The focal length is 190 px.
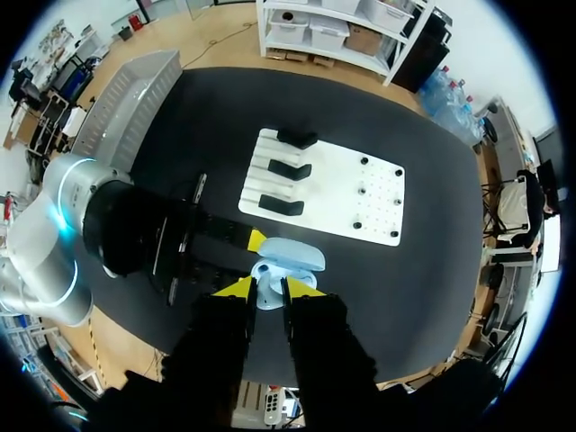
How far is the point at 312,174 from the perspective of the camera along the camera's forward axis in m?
0.315

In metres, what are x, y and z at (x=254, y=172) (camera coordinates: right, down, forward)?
(-0.038, -0.063, 0.314)

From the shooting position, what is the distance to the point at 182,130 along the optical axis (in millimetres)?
336

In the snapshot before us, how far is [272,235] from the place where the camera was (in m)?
0.306

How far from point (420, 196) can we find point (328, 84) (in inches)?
12.73

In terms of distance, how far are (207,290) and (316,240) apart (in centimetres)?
20.1

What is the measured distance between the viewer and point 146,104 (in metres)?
0.299

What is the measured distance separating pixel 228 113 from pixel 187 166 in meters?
0.134

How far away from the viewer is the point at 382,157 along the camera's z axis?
326 mm

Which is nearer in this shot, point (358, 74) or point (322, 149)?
point (322, 149)

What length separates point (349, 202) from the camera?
308 mm

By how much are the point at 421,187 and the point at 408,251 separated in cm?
14.1

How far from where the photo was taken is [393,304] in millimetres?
283

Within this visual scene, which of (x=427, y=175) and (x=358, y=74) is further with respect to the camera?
(x=358, y=74)

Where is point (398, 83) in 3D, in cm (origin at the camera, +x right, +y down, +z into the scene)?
(116.3, -121.8, 123.6)

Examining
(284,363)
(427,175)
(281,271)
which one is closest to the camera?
(281,271)

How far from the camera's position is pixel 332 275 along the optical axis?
294 millimetres

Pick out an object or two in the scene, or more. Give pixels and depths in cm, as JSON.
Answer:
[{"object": "white board", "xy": [360, 193], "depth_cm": 30.8}]
